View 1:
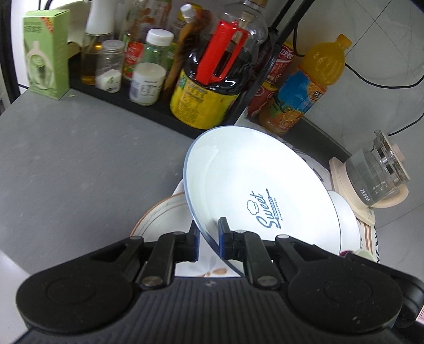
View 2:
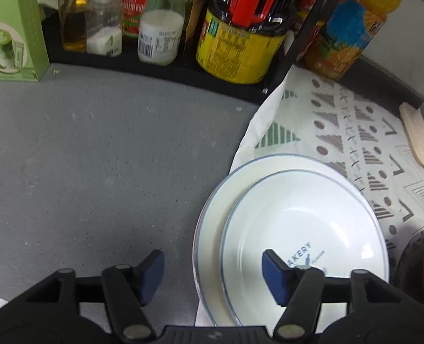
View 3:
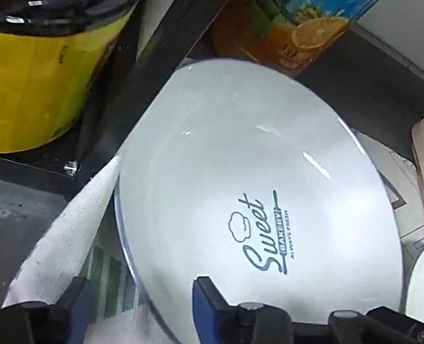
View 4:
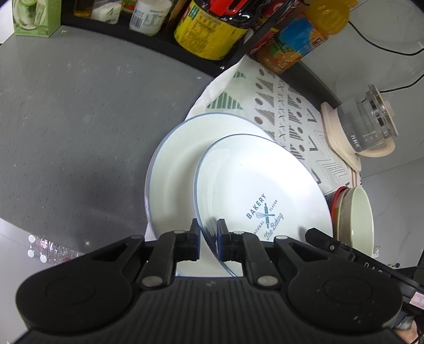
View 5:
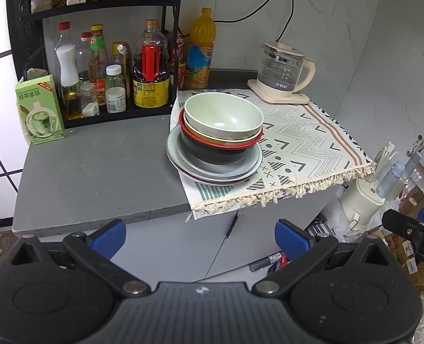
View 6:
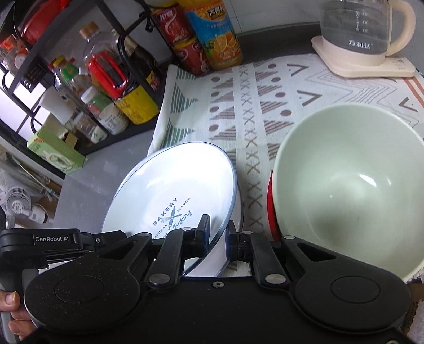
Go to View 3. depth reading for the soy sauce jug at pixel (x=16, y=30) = 5 in
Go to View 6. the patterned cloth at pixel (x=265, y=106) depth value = 12 in
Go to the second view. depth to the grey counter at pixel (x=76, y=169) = 10 in
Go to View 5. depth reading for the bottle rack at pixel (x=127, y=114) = 22 in
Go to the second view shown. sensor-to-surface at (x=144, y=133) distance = 11 in
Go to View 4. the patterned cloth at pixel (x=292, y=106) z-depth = 16 in
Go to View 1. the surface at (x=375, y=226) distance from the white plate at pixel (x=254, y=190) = 23 in
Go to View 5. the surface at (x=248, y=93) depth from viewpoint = 30 in
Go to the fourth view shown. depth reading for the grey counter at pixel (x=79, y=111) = 7 in
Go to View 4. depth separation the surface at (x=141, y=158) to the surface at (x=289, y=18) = 3 in
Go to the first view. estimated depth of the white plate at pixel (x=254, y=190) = 9 in
